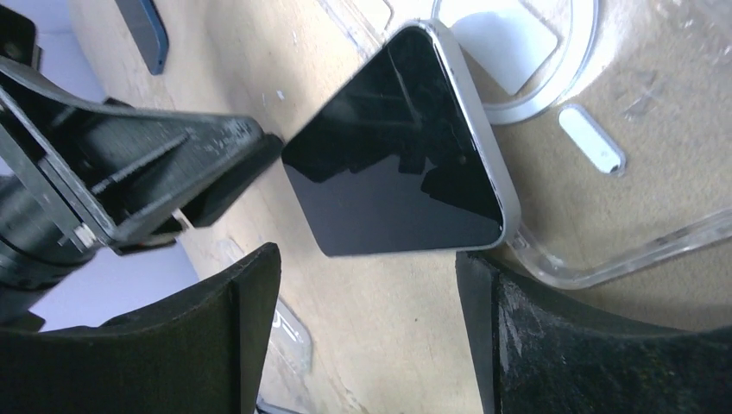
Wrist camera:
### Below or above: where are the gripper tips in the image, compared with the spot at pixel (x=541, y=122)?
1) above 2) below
2) below

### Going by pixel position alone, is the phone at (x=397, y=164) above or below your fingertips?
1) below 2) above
2) above

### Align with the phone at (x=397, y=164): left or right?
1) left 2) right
2) right

